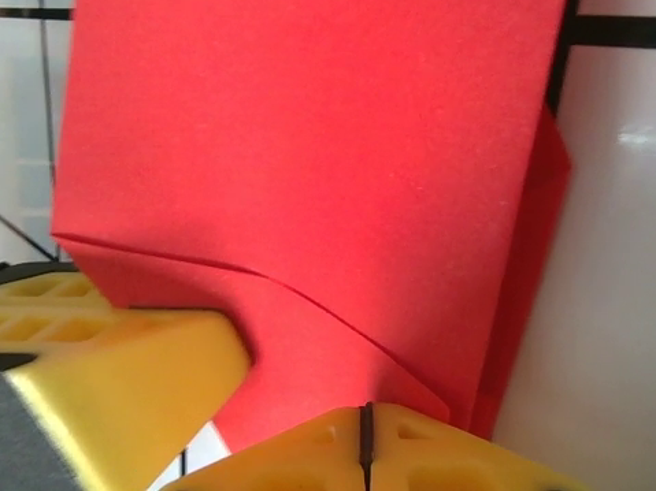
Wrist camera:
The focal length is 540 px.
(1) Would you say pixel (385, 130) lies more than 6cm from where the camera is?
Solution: Yes.
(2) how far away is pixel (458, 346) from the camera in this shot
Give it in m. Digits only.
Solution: 0.088
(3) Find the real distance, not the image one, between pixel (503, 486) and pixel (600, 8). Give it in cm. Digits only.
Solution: 6.4
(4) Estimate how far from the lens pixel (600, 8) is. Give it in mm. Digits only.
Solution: 71
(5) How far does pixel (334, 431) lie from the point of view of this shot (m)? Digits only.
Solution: 0.080
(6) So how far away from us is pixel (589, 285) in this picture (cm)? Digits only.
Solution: 7.8
